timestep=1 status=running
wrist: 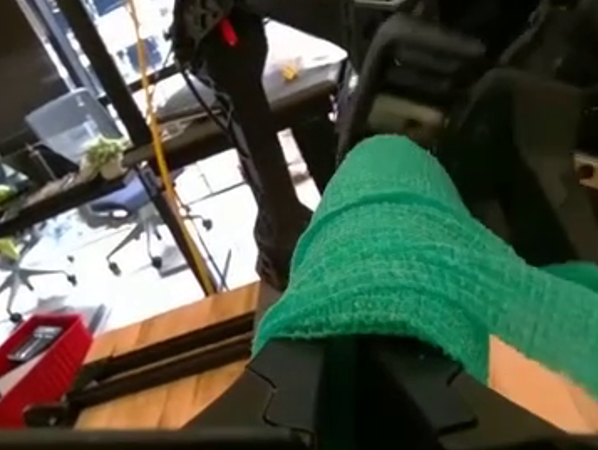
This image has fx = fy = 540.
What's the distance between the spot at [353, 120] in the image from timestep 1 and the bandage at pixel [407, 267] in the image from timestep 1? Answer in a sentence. I'd say 0.4 feet.
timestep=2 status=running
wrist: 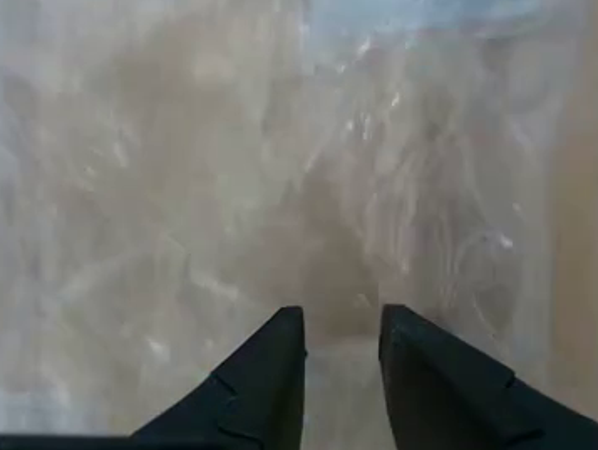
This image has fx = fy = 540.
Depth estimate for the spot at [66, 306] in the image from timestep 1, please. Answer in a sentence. The spot at [66, 306] in the image from timestep 1 sits about 10.6 feet away.
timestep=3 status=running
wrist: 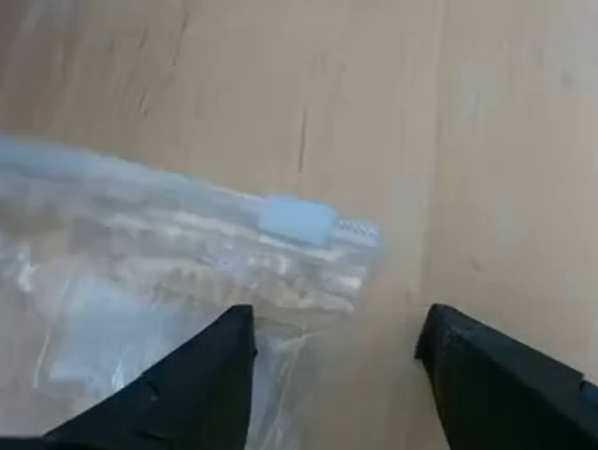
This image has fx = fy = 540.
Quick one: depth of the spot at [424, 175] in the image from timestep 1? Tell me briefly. Depth: 0.4 feet.
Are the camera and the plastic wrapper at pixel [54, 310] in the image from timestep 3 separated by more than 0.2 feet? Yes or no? Yes
